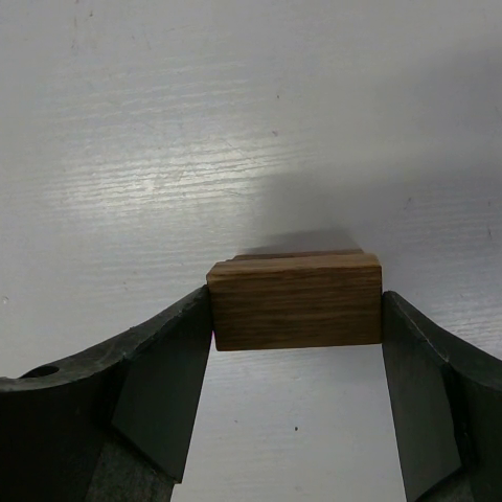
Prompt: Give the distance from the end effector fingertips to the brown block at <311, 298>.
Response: About 0.7 centimeters.

